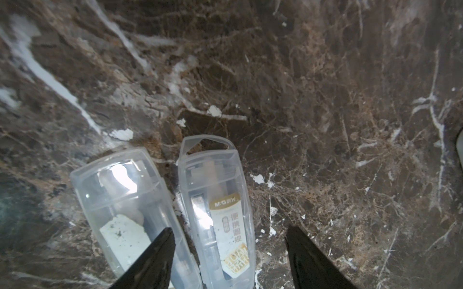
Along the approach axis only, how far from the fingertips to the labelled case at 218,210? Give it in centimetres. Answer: 1.8 centimetres.
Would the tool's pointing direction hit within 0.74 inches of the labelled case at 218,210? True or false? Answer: True.
